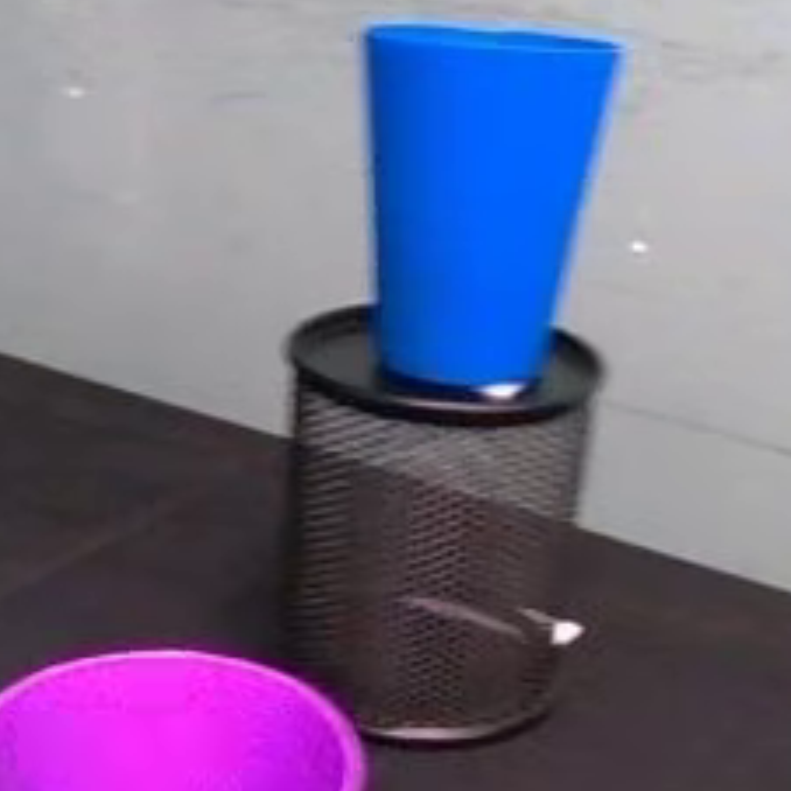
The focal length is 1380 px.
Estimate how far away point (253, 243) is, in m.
0.890
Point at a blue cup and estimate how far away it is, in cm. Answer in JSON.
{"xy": [481, 117], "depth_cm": 31.3}
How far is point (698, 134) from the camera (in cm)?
70.1
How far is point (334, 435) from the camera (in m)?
0.348
